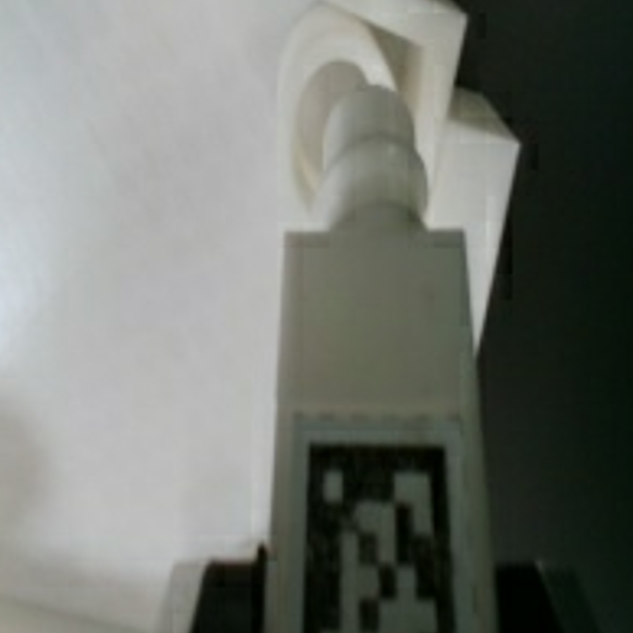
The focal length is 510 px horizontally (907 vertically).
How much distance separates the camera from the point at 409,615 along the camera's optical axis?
0.066m

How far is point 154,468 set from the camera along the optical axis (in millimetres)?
185

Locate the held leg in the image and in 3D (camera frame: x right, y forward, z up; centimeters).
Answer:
(376, 386), at (0.9, 7.5, -0.6)

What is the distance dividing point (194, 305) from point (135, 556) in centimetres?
6.4

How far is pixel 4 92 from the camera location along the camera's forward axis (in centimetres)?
15.2

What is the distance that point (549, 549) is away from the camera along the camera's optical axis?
207 millimetres

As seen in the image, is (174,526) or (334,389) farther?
(174,526)

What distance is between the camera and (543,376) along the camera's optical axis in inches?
7.30

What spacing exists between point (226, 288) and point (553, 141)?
109 millimetres

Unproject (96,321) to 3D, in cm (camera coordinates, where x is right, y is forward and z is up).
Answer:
(-7.1, 17.1, -0.1)

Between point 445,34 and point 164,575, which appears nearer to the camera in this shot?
point 445,34

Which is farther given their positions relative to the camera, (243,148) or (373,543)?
(243,148)

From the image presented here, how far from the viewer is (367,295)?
0.259 ft

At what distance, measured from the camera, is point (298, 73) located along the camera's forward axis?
0.496 feet

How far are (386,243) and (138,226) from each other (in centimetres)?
10.6

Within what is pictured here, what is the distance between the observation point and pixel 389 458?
0.072 meters

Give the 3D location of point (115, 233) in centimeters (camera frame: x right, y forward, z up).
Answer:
(-6.2, 16.4, 1.5)

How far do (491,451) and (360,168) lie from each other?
4.99 inches
